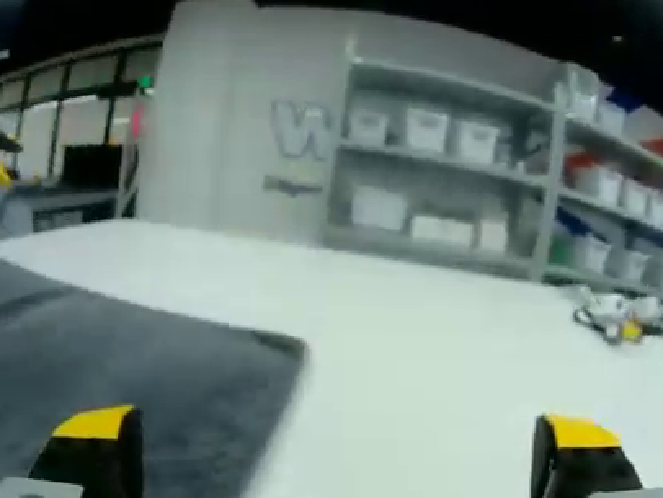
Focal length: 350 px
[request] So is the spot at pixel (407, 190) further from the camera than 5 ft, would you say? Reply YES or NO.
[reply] YES.
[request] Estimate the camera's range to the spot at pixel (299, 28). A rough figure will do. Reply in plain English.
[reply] About 8 ft from the camera.
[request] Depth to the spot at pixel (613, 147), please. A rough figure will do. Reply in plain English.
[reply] Roughly 7 ft from the viewpoint.
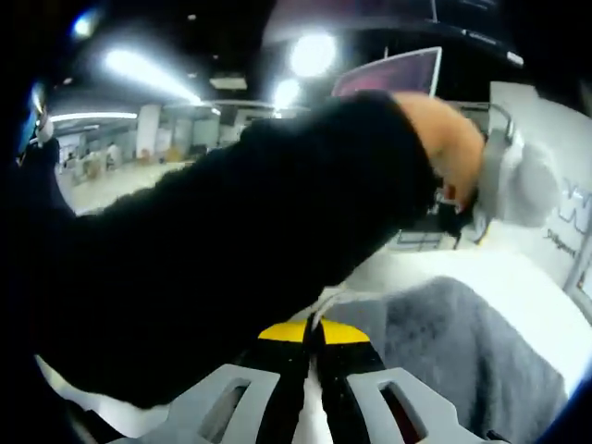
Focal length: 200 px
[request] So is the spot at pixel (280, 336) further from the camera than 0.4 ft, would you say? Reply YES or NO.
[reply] NO.
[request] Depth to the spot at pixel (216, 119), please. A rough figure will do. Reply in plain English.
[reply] Roughly 12 ft from the viewpoint.
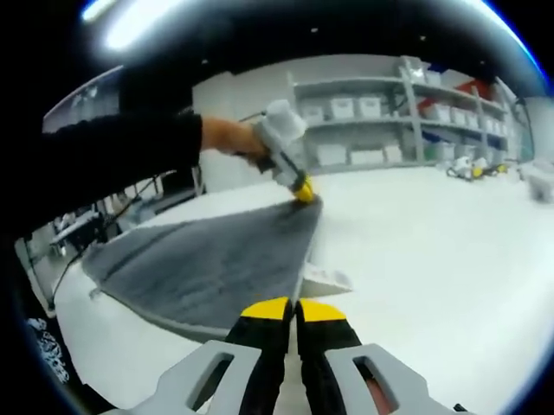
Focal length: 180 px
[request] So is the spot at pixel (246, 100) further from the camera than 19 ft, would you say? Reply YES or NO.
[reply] NO.
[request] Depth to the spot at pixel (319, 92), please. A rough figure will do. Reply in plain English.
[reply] Roughly 7 ft from the viewpoint.
